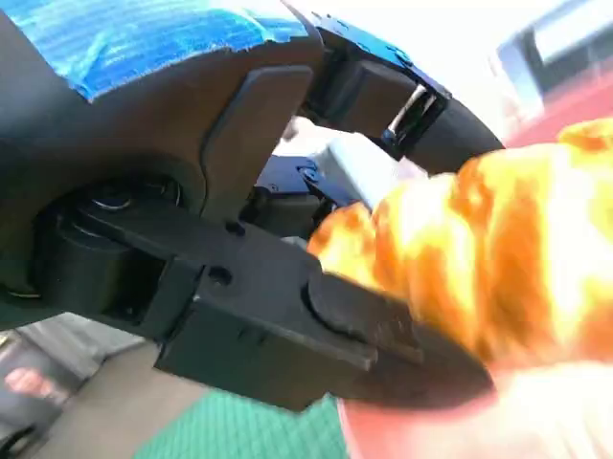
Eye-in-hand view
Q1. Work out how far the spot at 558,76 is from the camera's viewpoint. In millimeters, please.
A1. Close to 902 millimeters.

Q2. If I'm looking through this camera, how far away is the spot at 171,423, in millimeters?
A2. Somewhere near 365 millimeters.

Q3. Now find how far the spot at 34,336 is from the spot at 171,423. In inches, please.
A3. Looks like 105.2 inches.

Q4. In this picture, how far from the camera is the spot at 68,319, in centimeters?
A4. Approximately 251.1 centimeters.

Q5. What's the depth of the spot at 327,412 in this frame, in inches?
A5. About 9.9 inches.

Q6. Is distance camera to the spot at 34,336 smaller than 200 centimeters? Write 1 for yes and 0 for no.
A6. 0

